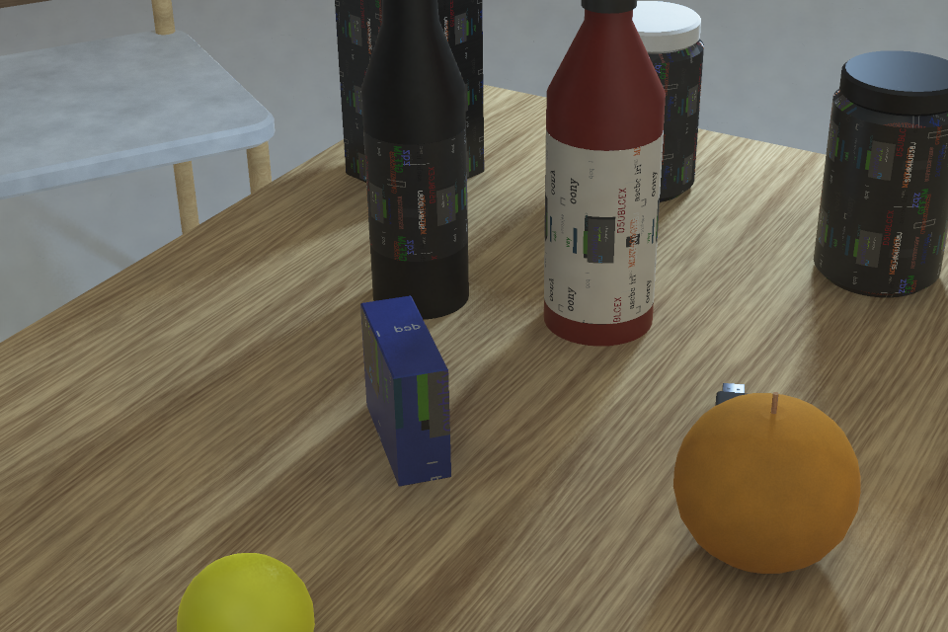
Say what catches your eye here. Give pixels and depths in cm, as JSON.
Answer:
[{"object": "bottle", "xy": [602, 182], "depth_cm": 77.8}, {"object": "jar", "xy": [886, 176], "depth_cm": 83.0}]

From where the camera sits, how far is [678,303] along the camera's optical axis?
2.864ft

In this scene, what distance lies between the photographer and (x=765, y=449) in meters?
0.616

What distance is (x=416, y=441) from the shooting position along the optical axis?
70.5cm

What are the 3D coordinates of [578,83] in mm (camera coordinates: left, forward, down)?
(-56, 762, -125)

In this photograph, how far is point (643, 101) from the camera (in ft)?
2.501

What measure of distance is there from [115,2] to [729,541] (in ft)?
10.930

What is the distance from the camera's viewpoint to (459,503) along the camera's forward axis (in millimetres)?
704

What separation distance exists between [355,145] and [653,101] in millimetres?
315

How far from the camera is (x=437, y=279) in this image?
849 millimetres

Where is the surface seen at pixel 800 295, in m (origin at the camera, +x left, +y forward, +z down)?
(-0.202, 0.879, -0.013)

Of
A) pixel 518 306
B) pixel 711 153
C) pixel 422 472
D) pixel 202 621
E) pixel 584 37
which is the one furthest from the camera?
pixel 711 153

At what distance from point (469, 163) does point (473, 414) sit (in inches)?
12.02

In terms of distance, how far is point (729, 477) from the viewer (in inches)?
24.31

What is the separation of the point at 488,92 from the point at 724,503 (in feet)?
2.074

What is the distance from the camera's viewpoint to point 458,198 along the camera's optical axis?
834 millimetres

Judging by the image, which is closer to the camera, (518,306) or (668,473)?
(668,473)

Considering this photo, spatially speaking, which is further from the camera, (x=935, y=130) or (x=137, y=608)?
(x=935, y=130)
